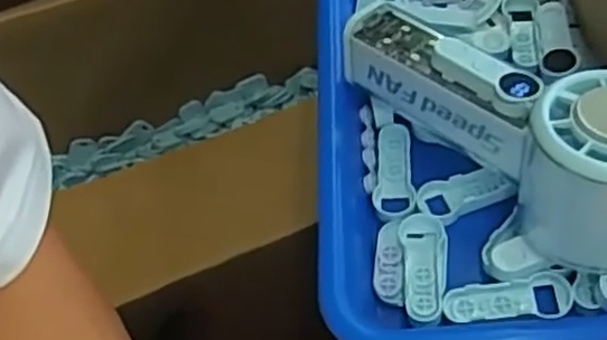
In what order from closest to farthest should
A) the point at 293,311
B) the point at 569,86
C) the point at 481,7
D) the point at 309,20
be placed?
the point at 569,86 < the point at 481,7 < the point at 293,311 < the point at 309,20

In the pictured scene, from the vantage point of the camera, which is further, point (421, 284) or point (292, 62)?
point (292, 62)

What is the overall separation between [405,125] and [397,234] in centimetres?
6.0

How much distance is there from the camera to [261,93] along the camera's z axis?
0.93m

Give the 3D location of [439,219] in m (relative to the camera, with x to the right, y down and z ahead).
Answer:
(0.058, 0.021, 0.331)

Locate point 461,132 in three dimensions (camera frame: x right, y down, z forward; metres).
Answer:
(0.065, -0.015, 0.319)

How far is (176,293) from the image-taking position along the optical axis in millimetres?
534

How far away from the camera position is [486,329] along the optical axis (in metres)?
0.28

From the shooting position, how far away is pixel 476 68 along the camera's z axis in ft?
1.01

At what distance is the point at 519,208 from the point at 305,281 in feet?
0.72

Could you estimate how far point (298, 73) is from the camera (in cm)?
92.1

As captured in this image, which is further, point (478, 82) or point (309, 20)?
point (309, 20)

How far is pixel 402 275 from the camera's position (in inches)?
12.58

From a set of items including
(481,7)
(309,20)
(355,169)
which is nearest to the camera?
(355,169)

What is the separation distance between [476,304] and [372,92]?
10.7cm

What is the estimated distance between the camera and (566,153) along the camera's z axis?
0.26 meters

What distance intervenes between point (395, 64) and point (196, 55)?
60.9cm

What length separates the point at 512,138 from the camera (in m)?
0.30

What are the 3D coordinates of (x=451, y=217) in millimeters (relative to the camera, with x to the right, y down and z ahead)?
(64, 20, 333)

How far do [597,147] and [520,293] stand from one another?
0.253ft

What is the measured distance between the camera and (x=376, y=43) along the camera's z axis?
1.104 ft

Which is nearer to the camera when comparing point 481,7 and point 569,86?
point 569,86

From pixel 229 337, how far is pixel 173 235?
0.30 meters
